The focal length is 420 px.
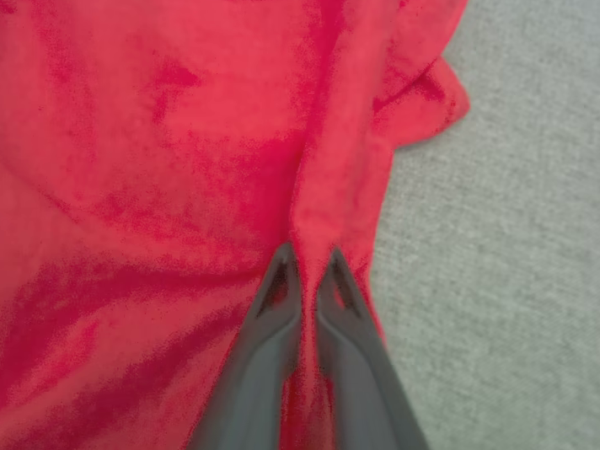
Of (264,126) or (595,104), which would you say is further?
(595,104)

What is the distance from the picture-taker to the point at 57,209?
92 mm

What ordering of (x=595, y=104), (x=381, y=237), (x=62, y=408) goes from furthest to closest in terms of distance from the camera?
1. (x=595, y=104)
2. (x=381, y=237)
3. (x=62, y=408)

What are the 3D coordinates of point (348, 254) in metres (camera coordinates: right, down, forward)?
(0.012, 0.007, 0.098)

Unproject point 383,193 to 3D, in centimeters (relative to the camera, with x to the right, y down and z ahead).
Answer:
(2.1, -0.8, 10.6)

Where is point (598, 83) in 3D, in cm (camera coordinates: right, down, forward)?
(10.2, -4.9, 13.6)

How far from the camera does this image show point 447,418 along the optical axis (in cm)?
9.2

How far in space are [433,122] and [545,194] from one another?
0.127 ft

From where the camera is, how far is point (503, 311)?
0.101 meters

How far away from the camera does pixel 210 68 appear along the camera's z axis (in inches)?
4.35

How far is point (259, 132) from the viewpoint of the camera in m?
0.104

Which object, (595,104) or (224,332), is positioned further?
(595,104)

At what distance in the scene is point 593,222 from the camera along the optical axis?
11.5 centimetres

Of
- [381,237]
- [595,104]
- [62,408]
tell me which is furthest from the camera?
[595,104]

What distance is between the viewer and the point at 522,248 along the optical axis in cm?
10.8

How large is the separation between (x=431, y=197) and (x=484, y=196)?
0.63 inches

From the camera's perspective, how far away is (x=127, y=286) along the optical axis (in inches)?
3.61

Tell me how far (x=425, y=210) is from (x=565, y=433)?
0.207 feet

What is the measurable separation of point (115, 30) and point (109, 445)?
0.098m

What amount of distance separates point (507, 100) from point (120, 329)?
12.6 centimetres

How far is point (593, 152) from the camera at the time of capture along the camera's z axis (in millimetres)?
124
